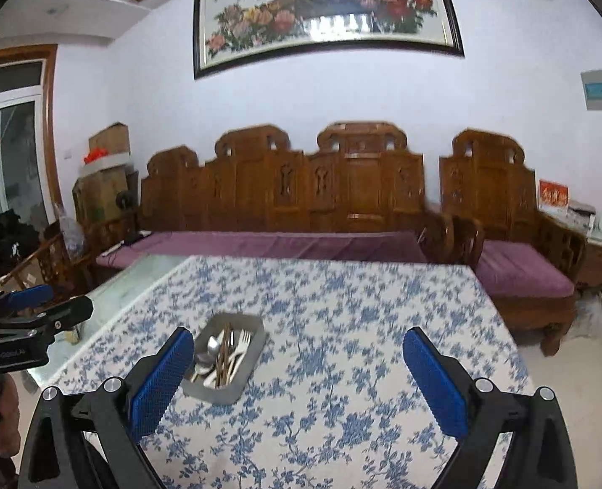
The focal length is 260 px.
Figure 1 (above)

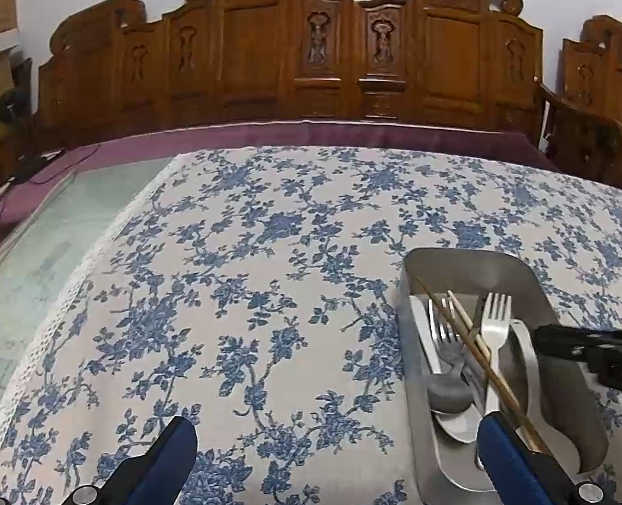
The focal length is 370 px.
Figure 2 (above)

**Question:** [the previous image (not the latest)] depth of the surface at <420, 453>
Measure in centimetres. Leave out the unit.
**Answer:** 25.5

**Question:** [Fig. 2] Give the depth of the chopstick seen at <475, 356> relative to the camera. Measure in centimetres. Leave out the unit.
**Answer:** 25.6

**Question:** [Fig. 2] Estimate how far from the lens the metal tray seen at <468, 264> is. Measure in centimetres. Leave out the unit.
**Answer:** 30.9

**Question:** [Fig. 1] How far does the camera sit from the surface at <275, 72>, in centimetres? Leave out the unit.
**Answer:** 138.1

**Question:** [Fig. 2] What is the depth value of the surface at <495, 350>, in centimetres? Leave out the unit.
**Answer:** 26.1

